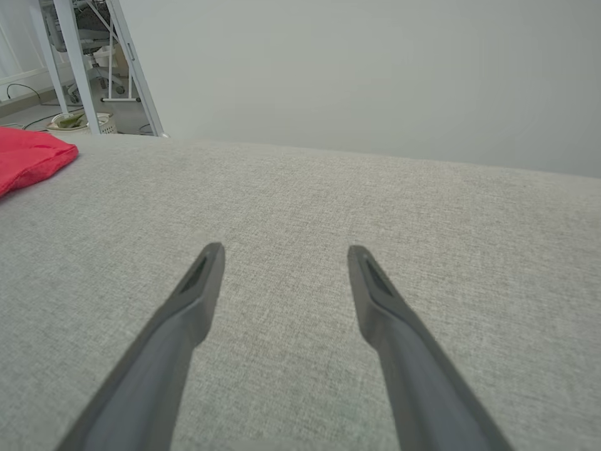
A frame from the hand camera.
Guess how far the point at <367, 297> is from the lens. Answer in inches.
3.4
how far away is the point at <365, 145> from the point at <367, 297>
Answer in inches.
19.7
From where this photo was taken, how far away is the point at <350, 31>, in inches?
17.8
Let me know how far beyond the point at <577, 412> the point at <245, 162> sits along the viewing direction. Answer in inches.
7.8
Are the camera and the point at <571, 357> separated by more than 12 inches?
no
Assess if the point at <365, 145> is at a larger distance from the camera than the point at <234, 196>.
yes
